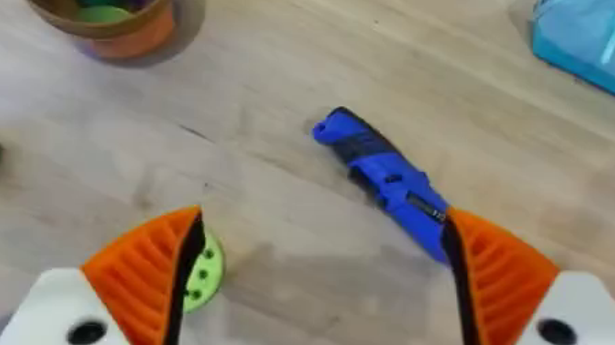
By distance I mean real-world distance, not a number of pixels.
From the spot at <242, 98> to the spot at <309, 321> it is 23.1 cm.
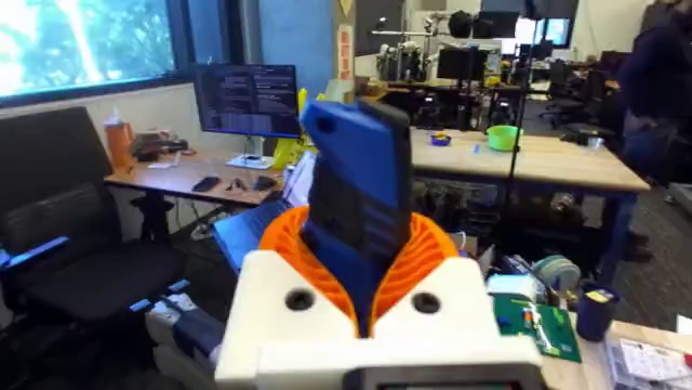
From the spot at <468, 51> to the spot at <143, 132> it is 419.3 cm.
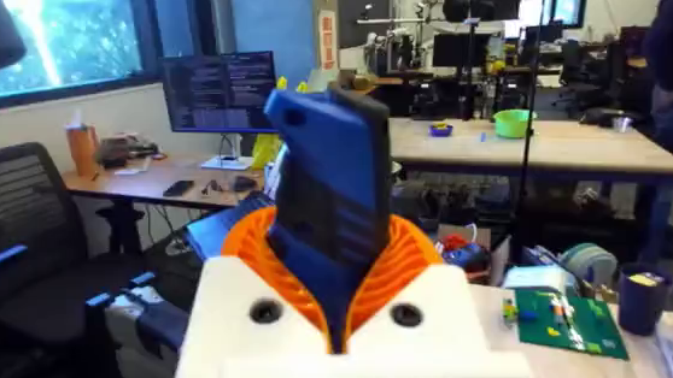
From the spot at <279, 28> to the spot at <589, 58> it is 587.7 cm.
